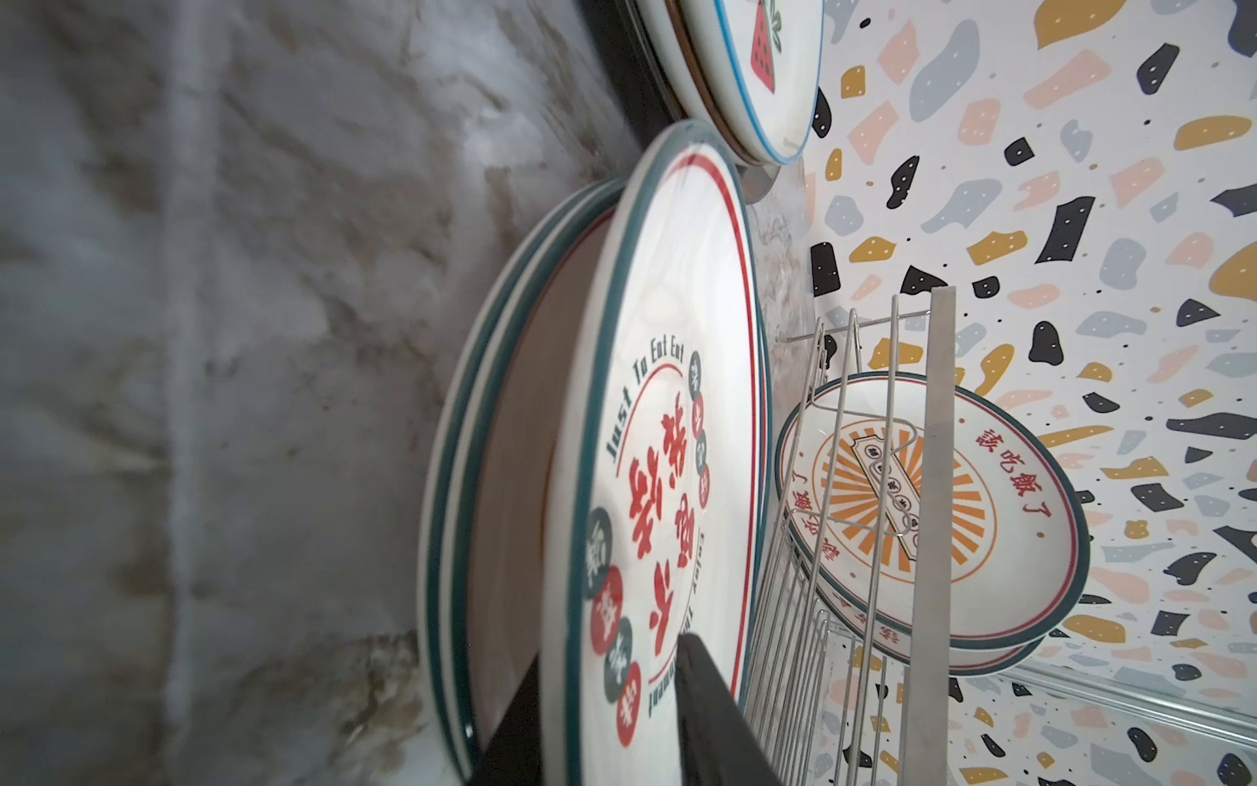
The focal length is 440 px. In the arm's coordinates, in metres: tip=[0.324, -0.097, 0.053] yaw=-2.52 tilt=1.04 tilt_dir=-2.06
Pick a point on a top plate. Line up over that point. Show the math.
Top plate: pixel (656, 481)
Going straight down, the gripper lands at: (603, 663)
Error right in the picture: about 0.044 m
Error up in the picture: about 0.029 m
Picture right, in the arm's axes = (cos(yaw), sin(yaw)) = (cos(-2.52), sin(-2.52)) = (-0.813, -0.582)
Picture up, in the arm's axes = (-sin(yaw), cos(yaw)) = (0.582, -0.813)
Move = error right * picture right + error up * picture up = 0.044 * (-0.813, -0.582) + 0.029 * (0.582, -0.813) = (-0.019, -0.049) m
New position = tip + move = (0.324, -0.097) + (-0.019, -0.049) = (0.305, -0.146) m
Length of the move = sqrt((-0.019)^2 + (-0.049)^2) = 0.053 m
Lined up already (within 0.02 m)? 0.053 >= 0.02, so no
